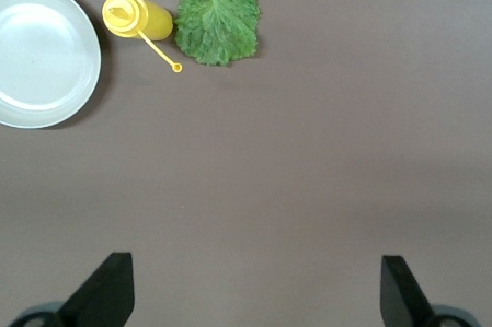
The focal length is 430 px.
### please estimate depth for the yellow squeeze bottle
I need it in metres.
0.434 meters

### How far is the yellow squeeze bottle laterally from where the fingertips are (metres)?
Left: 0.149 meters

### wrist cam says up or down from the gripper's centerline for the yellow squeeze bottle?
Up

